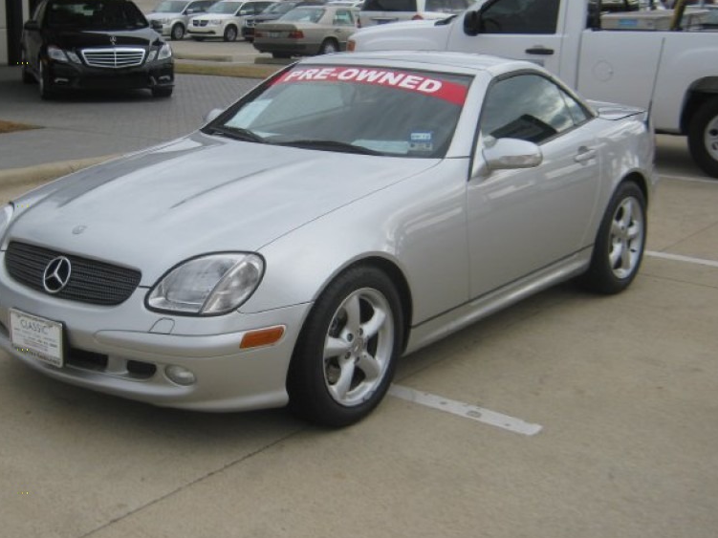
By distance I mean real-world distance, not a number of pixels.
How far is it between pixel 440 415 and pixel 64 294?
1714 millimetres

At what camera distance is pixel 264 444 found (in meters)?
4.11

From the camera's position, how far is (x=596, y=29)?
1106 centimetres

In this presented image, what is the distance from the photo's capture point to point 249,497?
3.68 metres

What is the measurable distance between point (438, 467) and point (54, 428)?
1.61 metres

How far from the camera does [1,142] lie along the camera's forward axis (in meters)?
11.1

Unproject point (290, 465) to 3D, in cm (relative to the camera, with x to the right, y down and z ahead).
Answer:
(-27, 77, 393)

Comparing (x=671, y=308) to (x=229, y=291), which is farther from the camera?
(x=671, y=308)

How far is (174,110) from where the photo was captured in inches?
571

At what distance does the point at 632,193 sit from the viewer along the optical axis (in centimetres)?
643

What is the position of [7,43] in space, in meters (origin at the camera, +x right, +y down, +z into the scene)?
(-7.90, -5.06, 21.86)

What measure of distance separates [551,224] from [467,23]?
6.58 meters

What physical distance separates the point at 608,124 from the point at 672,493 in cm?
303

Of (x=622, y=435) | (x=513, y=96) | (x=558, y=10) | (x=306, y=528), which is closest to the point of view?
(x=306, y=528)

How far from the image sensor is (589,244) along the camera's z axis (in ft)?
19.8

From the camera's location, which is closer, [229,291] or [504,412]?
[229,291]

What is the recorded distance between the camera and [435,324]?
474 cm

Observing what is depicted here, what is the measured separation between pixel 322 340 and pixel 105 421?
103cm

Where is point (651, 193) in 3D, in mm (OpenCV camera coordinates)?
(1964, -509, 6760)

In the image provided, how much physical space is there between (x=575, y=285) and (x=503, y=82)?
1634 millimetres

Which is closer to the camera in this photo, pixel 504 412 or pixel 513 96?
pixel 504 412

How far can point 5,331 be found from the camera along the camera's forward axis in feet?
14.2

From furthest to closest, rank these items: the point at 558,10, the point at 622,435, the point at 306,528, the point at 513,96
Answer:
the point at 558,10 → the point at 513,96 → the point at 622,435 → the point at 306,528
